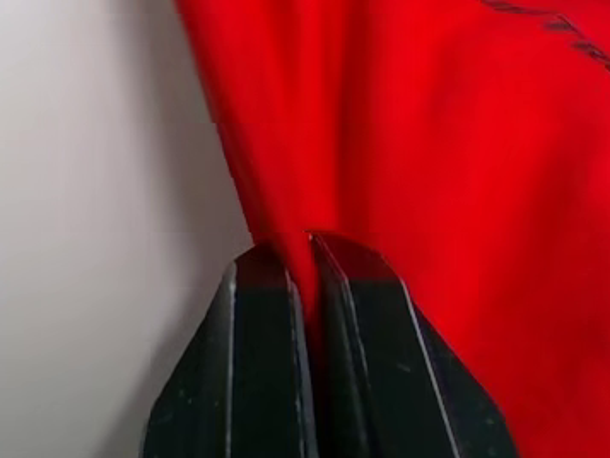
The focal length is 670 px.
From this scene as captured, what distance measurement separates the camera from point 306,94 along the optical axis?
0.111m

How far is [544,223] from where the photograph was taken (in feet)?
0.363

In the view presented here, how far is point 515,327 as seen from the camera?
0.100 metres

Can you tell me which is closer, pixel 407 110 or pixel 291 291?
pixel 291 291

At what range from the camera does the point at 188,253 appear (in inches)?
4.42

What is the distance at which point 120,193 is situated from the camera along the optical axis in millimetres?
114

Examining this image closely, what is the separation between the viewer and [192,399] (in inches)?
2.50

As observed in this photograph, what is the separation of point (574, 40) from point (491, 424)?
0.111 metres

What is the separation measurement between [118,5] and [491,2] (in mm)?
81

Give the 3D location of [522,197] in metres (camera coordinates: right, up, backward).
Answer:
(0.036, 0.005, -0.114)

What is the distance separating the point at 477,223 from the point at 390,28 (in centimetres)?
4.1

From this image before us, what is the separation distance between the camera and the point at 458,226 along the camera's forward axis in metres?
0.107

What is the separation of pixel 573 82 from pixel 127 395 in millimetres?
102

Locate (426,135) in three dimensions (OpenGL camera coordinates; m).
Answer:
(0.020, 0.016, -0.114)

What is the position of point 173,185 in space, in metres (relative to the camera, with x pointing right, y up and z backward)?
(-0.024, 0.008, -0.119)

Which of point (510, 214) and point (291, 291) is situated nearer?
point (291, 291)

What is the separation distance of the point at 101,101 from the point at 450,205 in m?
0.067

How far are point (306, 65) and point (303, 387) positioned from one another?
0.065 meters

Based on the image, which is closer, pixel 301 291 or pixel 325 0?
pixel 301 291

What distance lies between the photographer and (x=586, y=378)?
0.093m

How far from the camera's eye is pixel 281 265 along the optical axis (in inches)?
3.10
